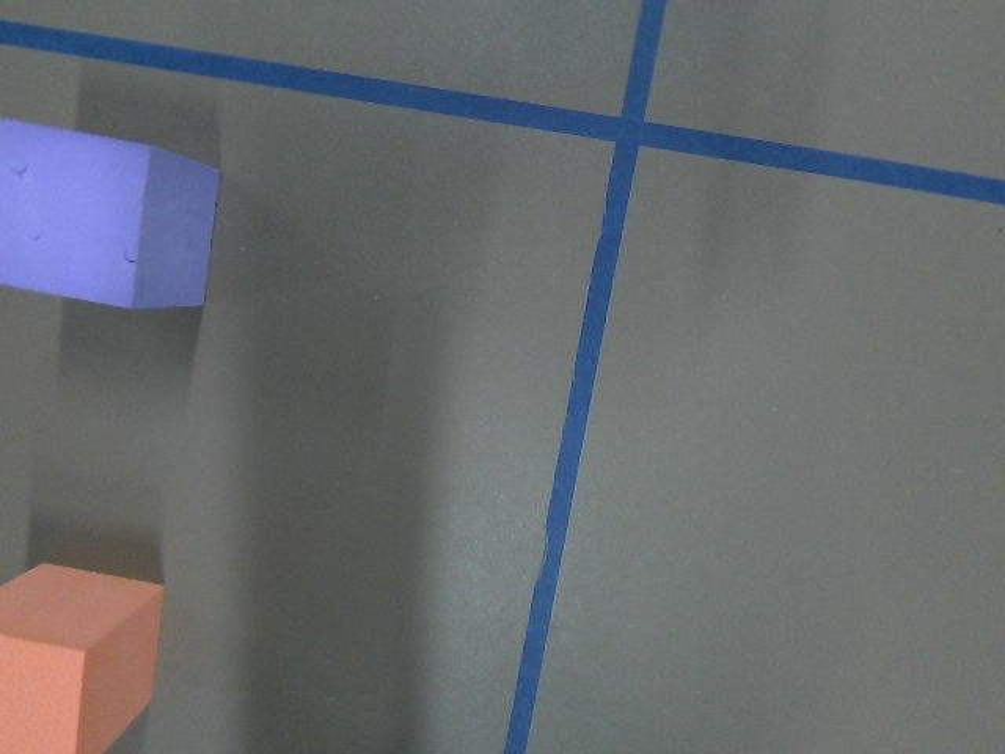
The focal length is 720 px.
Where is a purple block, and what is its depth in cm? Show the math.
Location: (105, 219)
Endpoints: (87, 299), (114, 139)
Apparent size = √((114 − 87)² + (299 − 139)²) = 162 px
Actual size ≈ 5.9 cm
Distance from the camera = focal length × actual size ÷ apparent size = 720 × 5.9 ÷ 162 = 26.2 cm
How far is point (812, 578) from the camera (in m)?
0.332
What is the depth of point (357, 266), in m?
0.323
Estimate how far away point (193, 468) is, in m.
0.337
